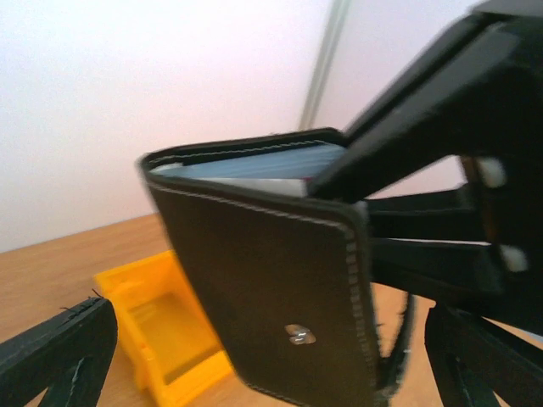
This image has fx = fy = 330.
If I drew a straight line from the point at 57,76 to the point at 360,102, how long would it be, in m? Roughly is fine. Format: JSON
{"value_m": 0.62}
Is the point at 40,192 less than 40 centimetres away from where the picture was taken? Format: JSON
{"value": false}
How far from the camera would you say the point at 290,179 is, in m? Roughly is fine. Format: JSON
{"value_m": 0.09}
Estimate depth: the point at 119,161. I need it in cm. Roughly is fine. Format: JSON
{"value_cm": 58}
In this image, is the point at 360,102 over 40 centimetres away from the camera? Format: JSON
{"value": true}
